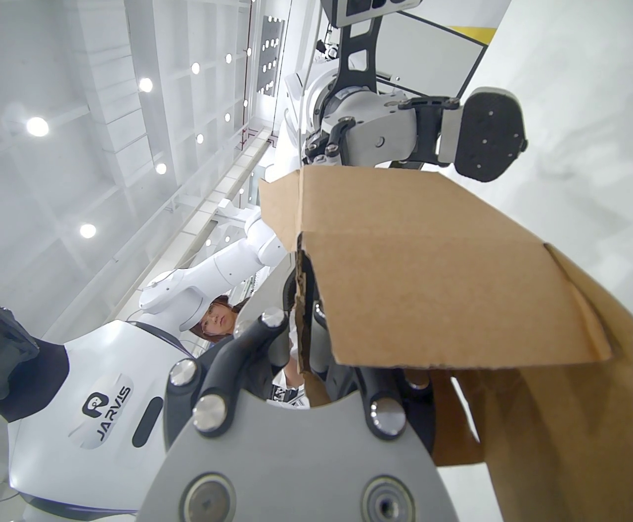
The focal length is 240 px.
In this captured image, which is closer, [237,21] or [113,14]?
[113,14]

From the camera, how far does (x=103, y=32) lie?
306.3 centimetres

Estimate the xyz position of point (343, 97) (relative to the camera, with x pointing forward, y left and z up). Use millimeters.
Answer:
(206, -24, 131)

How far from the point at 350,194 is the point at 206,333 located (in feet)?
3.420

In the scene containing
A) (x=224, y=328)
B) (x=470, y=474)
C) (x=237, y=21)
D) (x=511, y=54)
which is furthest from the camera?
(x=237, y=21)

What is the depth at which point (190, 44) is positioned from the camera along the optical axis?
416.5 cm

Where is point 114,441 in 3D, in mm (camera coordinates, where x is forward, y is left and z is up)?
(286, 278, -270)

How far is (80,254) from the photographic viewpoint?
3.679 metres

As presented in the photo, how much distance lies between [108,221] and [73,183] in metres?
0.788

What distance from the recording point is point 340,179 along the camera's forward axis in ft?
0.360

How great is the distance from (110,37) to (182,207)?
3100 mm

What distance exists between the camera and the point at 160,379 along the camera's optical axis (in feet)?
1.193

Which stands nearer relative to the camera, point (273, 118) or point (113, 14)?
point (113, 14)

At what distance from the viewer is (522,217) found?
0.812 feet

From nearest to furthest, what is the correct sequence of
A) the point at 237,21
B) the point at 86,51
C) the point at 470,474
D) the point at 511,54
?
the point at 470,474
the point at 511,54
the point at 86,51
the point at 237,21

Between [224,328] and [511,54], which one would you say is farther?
[224,328]

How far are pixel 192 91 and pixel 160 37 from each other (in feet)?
3.363

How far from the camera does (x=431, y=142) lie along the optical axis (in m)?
0.176

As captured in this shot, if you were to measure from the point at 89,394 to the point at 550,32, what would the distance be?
0.757m

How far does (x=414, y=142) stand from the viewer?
18.2 cm

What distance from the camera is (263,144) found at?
20.896 ft

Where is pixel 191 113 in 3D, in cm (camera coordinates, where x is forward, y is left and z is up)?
(479.7, 261.3, 274.4)

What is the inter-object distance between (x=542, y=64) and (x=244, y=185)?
6.541 meters
